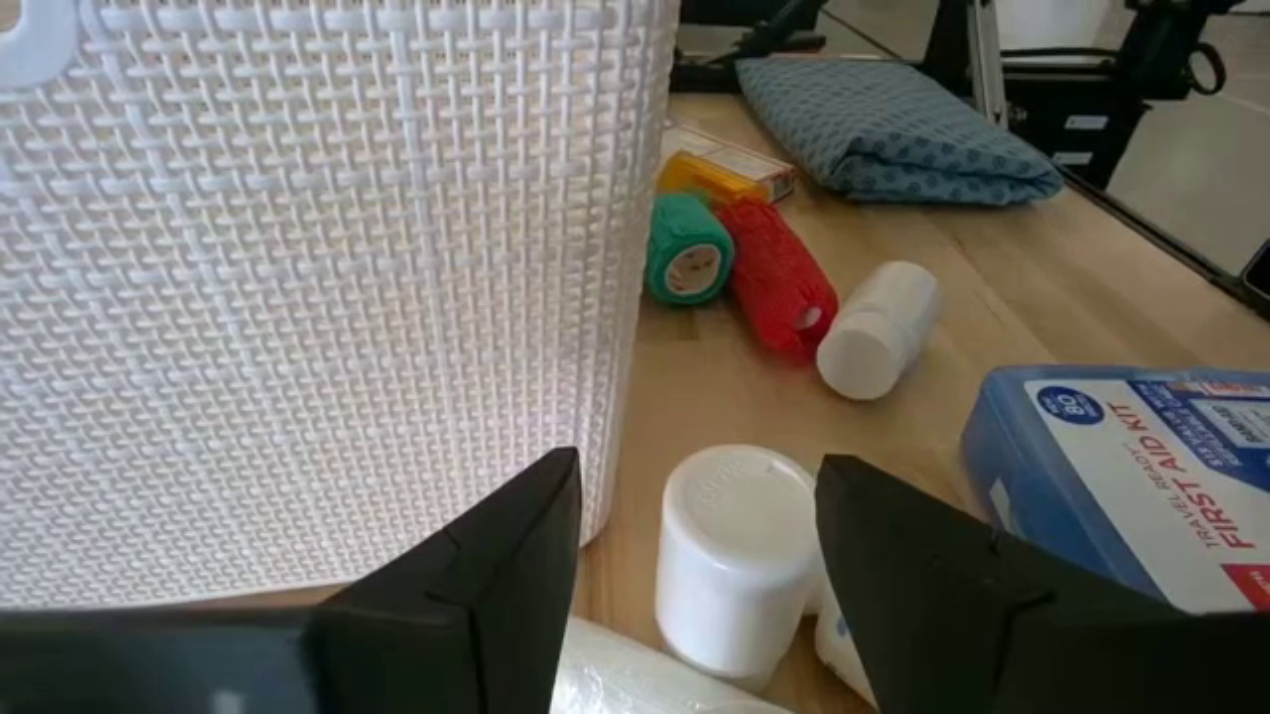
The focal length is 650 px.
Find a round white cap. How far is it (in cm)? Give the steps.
Position in the image: (862, 356)
Edge pixels: (830, 332), (896, 380)
Apparent size = sqrt((896 - 830)**2 + (380 - 332)**2) = 82 px
Physical size ~ 3.6 cm
Distance from the camera = focal length * physical size / apparent size = 650 * 3.6 / 82 = 28.5 cm
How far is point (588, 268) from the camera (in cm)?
14.7
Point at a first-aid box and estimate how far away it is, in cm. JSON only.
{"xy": [1118, 453], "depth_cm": 20.9}
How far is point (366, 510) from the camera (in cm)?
18.5
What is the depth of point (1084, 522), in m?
0.187
